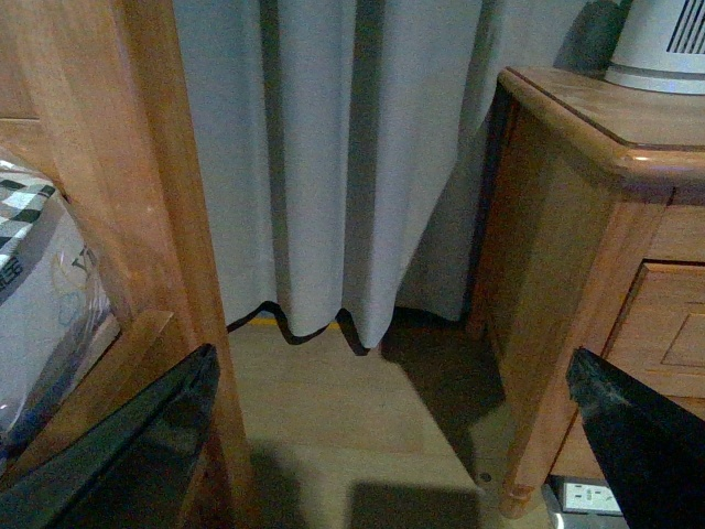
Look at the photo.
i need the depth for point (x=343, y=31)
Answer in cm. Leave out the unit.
59.8

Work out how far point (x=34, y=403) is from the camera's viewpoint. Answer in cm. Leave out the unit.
24.4

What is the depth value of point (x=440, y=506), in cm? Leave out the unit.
60.0

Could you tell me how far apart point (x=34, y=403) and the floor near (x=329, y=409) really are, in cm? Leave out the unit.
53.4

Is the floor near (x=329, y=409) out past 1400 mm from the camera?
No.

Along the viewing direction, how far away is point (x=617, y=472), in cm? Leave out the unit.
8.5

